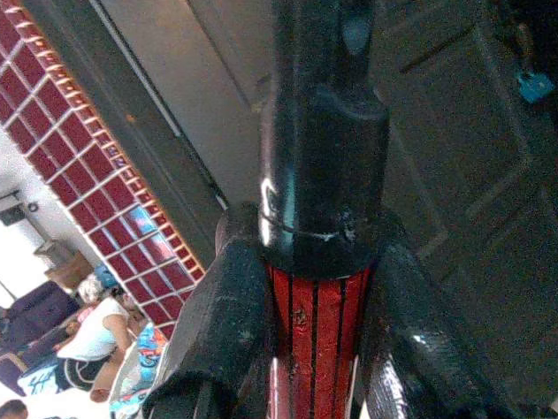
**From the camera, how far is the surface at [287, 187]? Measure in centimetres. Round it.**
Its depth is about 6 centimetres.

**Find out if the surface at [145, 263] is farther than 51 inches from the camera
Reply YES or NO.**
NO

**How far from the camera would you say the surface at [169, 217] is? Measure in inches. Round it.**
I'd estimate 22 inches.

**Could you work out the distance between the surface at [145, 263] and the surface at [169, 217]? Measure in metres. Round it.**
Close to 0.09 metres.

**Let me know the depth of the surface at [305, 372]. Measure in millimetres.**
Looks like 79 millimetres.

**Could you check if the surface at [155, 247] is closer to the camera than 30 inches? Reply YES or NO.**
YES

